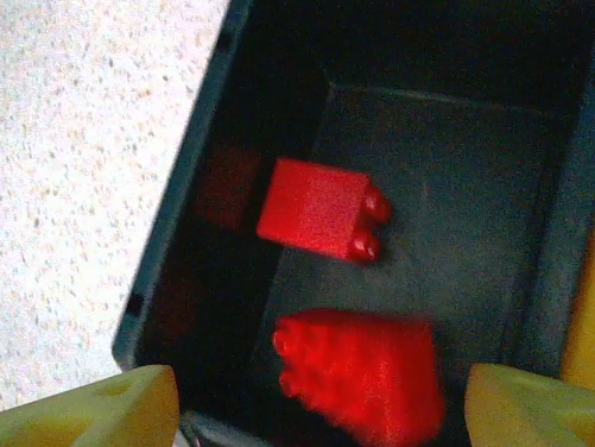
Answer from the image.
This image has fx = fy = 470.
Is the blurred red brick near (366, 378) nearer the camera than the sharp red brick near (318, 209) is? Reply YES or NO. YES
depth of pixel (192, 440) I'd estimate 6.8 inches.
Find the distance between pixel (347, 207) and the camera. Depth: 6.8 inches.
